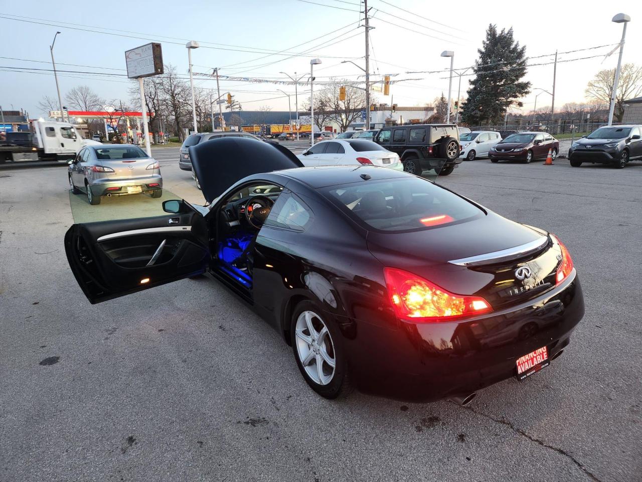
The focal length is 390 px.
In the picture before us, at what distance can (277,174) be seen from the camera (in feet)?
11.0

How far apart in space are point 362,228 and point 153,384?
1.90m

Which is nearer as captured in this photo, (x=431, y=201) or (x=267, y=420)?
(x=267, y=420)

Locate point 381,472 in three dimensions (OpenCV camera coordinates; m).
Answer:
(0.32, 1.23, 2.07)

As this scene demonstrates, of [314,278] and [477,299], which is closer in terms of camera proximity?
[477,299]

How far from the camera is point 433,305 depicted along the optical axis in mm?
2021

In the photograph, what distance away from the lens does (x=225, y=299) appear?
435 cm

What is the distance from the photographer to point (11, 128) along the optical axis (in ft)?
195

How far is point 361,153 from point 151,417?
1018cm

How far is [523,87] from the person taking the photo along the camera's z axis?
43062mm

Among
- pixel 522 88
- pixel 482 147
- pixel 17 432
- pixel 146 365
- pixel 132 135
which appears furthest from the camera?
pixel 132 135

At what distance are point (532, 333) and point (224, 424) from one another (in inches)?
75.3

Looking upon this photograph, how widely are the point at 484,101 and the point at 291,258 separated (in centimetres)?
4787

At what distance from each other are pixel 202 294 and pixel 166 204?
4.21 feet

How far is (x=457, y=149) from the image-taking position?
14492 millimetres

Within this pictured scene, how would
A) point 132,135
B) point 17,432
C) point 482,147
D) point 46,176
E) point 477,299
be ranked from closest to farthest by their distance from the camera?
point 477,299
point 17,432
point 46,176
point 482,147
point 132,135

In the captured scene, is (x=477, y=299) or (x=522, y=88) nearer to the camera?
(x=477, y=299)

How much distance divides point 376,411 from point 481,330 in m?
0.95

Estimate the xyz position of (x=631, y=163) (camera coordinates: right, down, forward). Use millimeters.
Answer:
(14482, -3618, 18281)

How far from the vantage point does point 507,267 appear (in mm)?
2168

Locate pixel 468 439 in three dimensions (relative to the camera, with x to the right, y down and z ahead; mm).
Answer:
(856, 1150, 2270)

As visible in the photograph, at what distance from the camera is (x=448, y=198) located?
3.22 meters

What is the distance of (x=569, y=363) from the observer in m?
2.94
